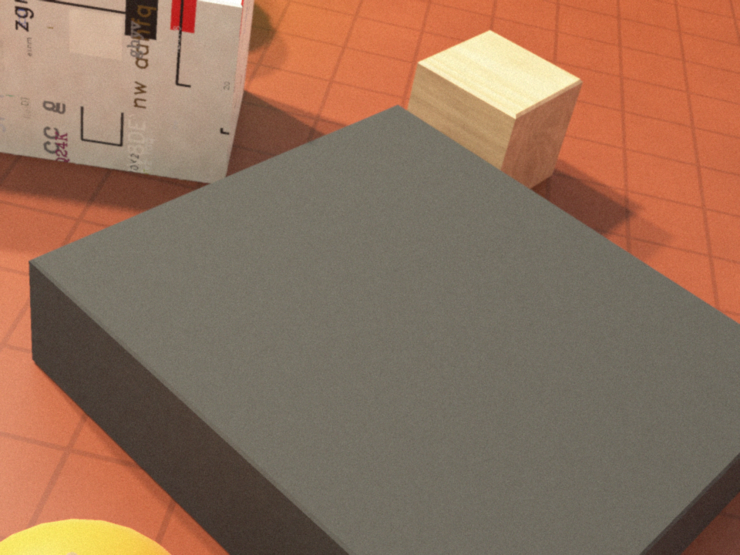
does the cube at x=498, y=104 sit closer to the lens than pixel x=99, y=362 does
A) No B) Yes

A)

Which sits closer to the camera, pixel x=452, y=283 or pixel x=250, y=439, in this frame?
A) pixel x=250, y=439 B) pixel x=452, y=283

A)

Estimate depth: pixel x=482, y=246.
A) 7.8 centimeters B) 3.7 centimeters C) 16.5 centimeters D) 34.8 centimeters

D)

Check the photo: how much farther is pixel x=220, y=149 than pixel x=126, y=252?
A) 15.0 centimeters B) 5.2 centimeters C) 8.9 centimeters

C)

